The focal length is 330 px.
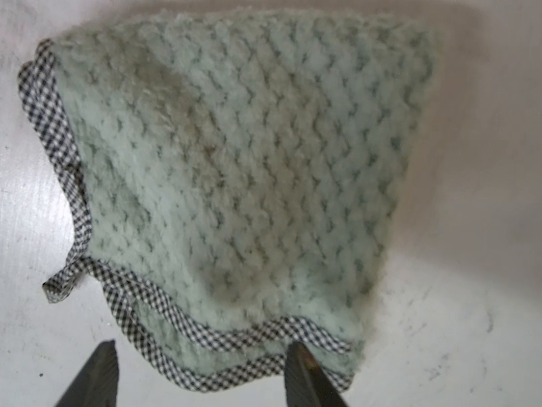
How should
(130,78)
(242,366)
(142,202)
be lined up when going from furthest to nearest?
1. (242,366)
2. (142,202)
3. (130,78)

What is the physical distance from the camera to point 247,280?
0.120 m

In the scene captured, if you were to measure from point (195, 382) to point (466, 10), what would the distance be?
155 millimetres

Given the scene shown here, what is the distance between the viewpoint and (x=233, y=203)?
0.107 m

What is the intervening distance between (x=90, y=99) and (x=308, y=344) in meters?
0.119

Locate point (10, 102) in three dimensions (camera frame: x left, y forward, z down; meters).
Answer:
(0.112, 0.118, -0.040)

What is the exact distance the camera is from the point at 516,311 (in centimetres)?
14.5

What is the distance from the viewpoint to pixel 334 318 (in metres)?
0.133

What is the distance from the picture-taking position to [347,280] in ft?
0.414

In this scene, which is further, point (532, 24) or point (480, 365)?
point (480, 365)

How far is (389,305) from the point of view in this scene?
14.5 cm

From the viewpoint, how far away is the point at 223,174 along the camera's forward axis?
0.105 meters

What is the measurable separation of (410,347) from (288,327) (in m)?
0.049

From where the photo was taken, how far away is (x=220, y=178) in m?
0.105

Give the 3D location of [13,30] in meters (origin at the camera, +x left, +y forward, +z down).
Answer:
(0.103, 0.110, -0.065)

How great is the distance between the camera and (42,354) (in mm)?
157

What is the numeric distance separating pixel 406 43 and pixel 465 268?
0.080 meters

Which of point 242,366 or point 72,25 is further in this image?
point 242,366

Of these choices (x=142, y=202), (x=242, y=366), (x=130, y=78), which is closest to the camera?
(x=130, y=78)

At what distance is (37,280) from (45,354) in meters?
0.042

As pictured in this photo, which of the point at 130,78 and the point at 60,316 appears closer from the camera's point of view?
the point at 130,78

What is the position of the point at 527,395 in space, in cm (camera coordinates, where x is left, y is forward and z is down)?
(-9.3, 15.5, 6.7)
